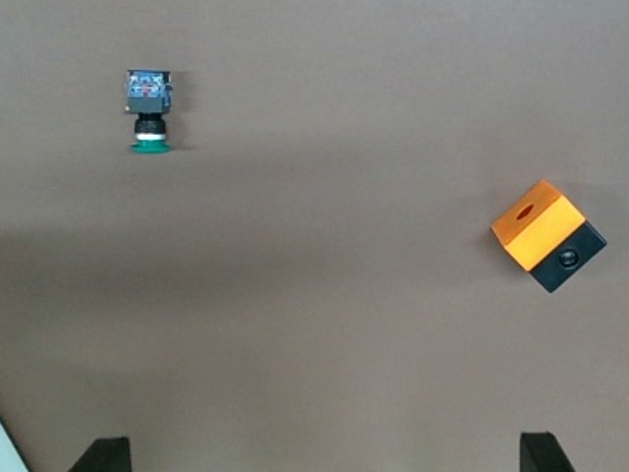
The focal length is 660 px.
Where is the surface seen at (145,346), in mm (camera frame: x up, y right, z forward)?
(-119, -181, 736)

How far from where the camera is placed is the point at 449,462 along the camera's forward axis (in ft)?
2.454

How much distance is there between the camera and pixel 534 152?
2.100 feet

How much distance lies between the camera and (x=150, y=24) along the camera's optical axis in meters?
0.638

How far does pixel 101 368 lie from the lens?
0.748 m

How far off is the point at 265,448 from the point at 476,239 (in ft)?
1.103

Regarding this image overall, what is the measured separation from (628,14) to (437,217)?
10.55 inches

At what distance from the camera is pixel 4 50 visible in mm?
658

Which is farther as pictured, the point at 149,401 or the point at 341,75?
the point at 149,401

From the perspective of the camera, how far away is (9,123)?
0.679 meters

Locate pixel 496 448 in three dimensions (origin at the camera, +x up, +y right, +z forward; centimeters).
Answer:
(-24.0, 20.6, 73.8)

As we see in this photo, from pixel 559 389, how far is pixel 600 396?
0.046 meters

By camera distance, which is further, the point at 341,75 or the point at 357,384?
the point at 357,384

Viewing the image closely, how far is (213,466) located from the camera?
0.773 metres

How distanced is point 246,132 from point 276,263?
140mm

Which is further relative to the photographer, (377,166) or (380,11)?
(377,166)

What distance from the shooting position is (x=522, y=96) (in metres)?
0.625

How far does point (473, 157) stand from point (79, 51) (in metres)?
0.399

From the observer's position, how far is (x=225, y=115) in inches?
25.87

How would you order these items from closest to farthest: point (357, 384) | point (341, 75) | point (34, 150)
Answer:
1. point (341, 75)
2. point (34, 150)
3. point (357, 384)

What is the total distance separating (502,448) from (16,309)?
1.815 feet

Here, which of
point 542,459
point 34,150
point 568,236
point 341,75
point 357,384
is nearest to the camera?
point 542,459

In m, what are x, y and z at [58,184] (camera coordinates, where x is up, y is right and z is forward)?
(0.053, -0.259, 0.693)
